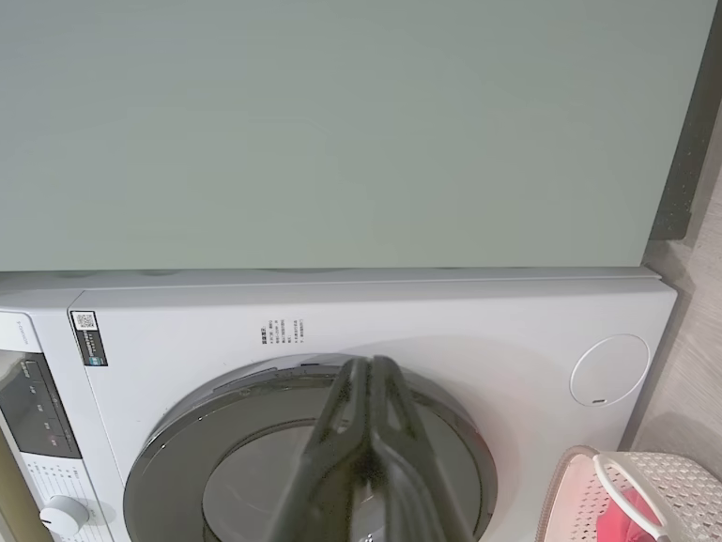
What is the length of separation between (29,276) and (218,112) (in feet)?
0.96

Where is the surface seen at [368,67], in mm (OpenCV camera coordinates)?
(8, -188, 459)

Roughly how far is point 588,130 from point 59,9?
50.7 centimetres

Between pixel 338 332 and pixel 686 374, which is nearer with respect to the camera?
pixel 338 332

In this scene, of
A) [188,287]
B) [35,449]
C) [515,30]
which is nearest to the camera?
[515,30]

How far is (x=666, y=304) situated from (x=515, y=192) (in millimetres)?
266

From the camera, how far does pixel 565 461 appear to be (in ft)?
1.92

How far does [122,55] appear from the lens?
43.1 cm

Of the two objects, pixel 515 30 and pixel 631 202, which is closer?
pixel 515 30

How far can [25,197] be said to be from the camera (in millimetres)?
457

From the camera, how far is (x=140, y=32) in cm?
42.7

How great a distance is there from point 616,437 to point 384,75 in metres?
0.59

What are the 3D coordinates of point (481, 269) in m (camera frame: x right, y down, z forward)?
(0.146, -0.001, 0.562)

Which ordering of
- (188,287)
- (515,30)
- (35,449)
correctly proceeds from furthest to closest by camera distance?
(35,449) → (188,287) → (515,30)

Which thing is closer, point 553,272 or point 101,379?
point 101,379

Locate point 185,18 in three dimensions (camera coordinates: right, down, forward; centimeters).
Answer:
(-15.2, -21.7, 42.9)

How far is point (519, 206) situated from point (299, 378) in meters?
0.31

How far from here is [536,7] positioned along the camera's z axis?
0.46m

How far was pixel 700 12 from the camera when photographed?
47.8cm

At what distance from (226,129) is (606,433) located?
642 millimetres

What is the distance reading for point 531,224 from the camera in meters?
0.53

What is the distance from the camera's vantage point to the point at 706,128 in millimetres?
555

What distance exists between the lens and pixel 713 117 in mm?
556
